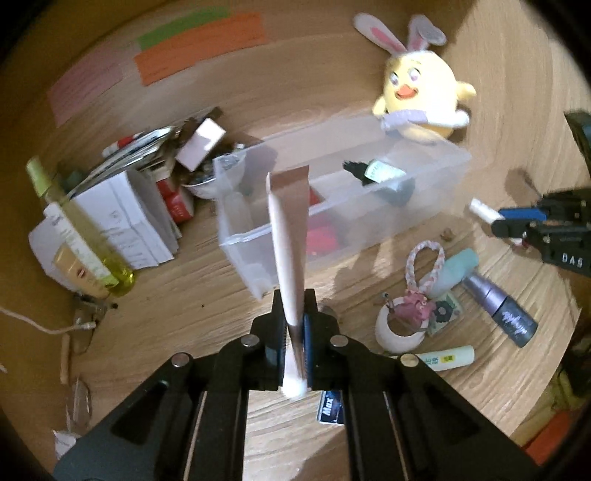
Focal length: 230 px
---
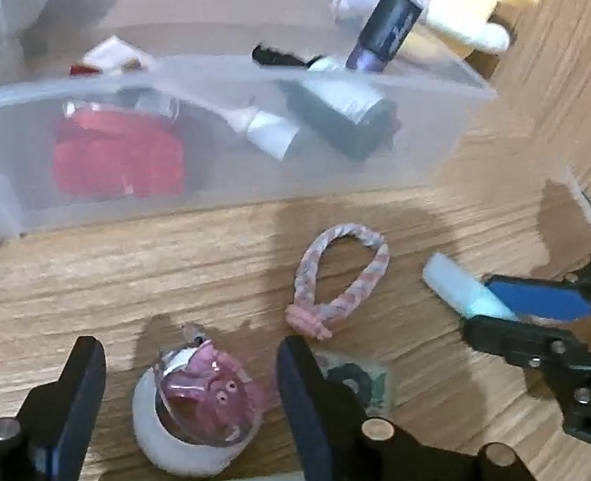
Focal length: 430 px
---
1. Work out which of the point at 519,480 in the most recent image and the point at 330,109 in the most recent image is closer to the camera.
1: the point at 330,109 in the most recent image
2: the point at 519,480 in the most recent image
2
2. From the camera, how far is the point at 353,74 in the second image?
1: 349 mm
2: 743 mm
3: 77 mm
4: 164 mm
4
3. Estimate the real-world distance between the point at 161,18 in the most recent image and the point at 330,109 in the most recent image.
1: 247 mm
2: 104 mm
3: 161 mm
3
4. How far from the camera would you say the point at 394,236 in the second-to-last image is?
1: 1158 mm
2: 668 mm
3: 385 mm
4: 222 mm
4
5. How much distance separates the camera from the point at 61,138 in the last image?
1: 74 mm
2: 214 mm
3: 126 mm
3
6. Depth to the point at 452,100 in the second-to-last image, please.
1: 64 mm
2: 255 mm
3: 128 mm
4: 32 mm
2
